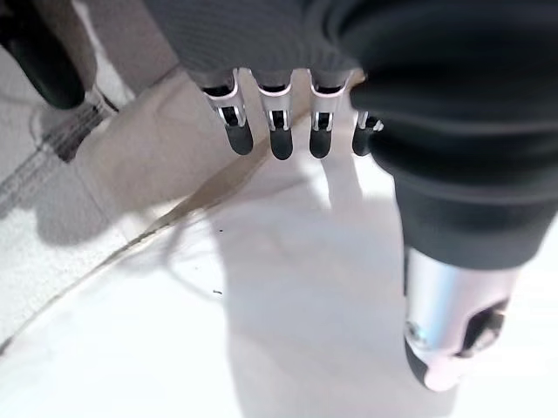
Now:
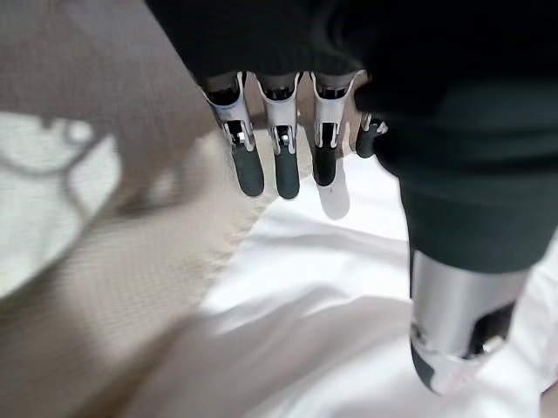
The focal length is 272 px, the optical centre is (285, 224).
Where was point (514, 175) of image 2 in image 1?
on the gripper
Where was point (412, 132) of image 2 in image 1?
on the gripper
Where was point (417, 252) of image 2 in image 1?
on the gripper
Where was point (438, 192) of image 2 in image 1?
on the gripper
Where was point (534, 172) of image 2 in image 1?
on the gripper
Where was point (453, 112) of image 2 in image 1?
on the gripper
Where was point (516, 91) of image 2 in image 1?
on the gripper
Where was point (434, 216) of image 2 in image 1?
on the gripper
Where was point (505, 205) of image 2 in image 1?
on the gripper
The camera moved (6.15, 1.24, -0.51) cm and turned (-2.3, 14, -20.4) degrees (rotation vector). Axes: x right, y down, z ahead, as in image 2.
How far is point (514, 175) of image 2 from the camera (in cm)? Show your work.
Same point in image 1: it moves with the camera, so can't triangulate
Estimated depth ≈ 6.2 cm
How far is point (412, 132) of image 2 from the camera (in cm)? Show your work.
Same point in image 1: it moves with the camera, so can't triangulate
Estimated depth ≈ 7.0 cm
